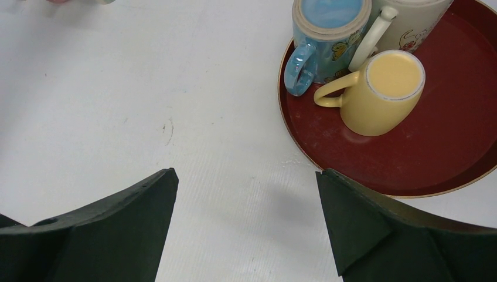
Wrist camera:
1. How distant is the red tray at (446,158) from the gripper fingertips?
30.7 centimetres.
2. how far in front of the tool tip is the white mug at (409,20), along the approach
19.4 centimetres.
3. Is the blue mug at (328,35) to your left, gripper-wise?
No.
4. Give me the fingertip distance to the yellow mug at (384,91).
18.5 centimetres.
5. Tell me how much farther the gripper must advance to line up with the blue mug at (328,35).
17.4 centimetres.
6. Camera view: the white mug at (409,20) left or right of the gripper?
Right.
